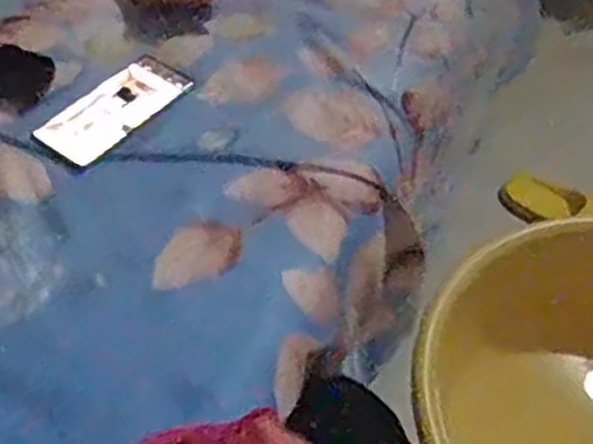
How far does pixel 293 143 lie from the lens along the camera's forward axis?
0.825m

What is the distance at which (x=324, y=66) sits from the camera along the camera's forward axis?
0.893 metres

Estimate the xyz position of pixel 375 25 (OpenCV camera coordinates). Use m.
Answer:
(0.093, -0.235, 0.993)

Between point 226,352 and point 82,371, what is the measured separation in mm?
116

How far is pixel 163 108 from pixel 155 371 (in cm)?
29.7

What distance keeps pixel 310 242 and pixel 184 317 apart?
13.6 cm

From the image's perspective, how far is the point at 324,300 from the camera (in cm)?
74.3

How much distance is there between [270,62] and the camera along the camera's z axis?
90.3 cm

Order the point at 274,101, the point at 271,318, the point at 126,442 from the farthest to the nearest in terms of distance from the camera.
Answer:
1. the point at 274,101
2. the point at 271,318
3. the point at 126,442

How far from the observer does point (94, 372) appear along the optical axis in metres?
0.663

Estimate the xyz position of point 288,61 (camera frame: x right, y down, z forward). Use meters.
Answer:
(-0.009, -0.176, 0.906)

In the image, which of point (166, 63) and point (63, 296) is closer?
point (63, 296)

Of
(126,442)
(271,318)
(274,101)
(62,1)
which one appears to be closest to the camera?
(126,442)

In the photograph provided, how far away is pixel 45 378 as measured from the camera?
650 mm

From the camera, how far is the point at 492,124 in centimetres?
143.8

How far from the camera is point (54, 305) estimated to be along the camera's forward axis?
690 mm

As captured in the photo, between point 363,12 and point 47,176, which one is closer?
point 47,176

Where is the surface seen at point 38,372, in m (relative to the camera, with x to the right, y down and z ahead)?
(-0.201, 0.116, 0.652)

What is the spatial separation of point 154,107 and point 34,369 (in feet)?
1.016

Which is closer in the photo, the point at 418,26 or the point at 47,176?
the point at 47,176

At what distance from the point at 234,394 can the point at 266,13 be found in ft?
1.505

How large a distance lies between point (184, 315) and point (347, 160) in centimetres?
22.9

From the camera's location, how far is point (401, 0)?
1.011m
